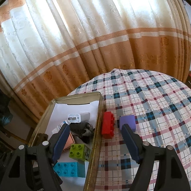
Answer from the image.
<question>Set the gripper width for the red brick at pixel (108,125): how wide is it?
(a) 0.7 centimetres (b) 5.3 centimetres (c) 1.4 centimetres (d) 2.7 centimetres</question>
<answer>d</answer>
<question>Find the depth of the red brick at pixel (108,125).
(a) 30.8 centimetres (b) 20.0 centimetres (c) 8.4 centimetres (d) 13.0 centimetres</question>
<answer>b</answer>
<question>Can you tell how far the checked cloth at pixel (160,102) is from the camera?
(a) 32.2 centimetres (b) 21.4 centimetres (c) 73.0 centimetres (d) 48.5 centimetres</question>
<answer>b</answer>
